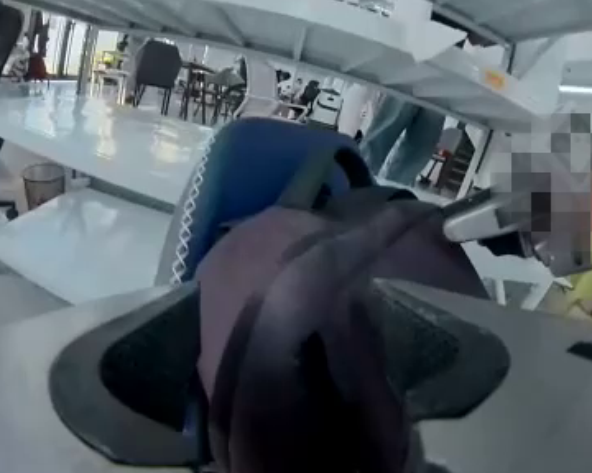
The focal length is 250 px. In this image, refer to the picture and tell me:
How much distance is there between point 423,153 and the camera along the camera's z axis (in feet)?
4.16

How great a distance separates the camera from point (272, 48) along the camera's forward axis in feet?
2.54

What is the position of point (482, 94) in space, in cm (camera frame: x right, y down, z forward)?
(43.7, -29.5, 42.8)

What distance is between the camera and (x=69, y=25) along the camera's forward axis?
8.214 ft

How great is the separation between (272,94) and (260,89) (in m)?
0.17

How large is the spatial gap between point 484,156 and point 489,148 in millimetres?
48

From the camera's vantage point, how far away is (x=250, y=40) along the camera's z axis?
2.384ft

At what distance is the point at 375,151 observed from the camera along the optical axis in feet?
4.02

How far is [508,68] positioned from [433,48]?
1029mm

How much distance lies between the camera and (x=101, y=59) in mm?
3489

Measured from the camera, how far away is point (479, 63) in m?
0.33

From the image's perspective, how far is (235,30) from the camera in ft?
1.95

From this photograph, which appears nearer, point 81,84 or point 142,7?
point 142,7

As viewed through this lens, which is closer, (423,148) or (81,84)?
(81,84)

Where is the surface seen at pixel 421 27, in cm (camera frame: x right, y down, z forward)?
(21.7, -32.9, 28.8)

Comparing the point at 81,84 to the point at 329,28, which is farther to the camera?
the point at 81,84

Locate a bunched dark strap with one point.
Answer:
(235, 360)

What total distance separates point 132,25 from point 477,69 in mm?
1250
